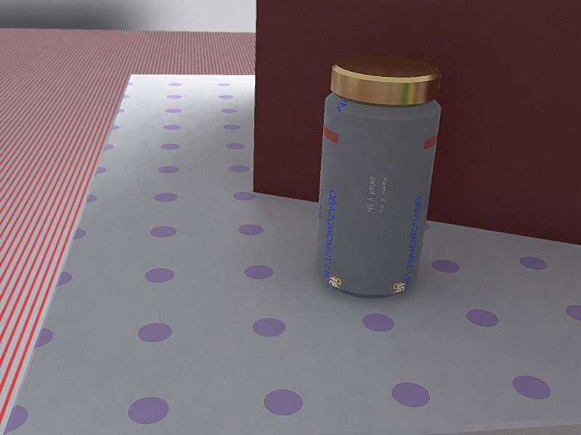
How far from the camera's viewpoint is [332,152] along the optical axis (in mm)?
351

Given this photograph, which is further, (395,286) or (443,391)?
(395,286)

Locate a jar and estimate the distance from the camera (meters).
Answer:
(376,173), 0.340 meters

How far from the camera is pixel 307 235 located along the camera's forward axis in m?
0.449

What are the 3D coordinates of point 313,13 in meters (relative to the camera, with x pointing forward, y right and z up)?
(0.446, 0.015, 0.137)

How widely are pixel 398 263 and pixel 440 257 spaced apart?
0.072m

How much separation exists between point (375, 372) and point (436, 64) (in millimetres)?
216

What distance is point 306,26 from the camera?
450mm

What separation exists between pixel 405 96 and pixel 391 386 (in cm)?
13.9

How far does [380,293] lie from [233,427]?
0.412ft

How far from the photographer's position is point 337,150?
0.347 meters

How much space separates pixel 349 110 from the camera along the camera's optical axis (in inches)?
13.20

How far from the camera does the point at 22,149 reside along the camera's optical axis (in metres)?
2.397

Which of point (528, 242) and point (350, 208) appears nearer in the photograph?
point (350, 208)

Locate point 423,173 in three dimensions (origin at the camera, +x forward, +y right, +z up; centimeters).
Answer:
(35.0, 6.9, 2.3)

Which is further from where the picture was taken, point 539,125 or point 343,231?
point 539,125

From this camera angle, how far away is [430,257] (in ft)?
1.398

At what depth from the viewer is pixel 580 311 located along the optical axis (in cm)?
37.4
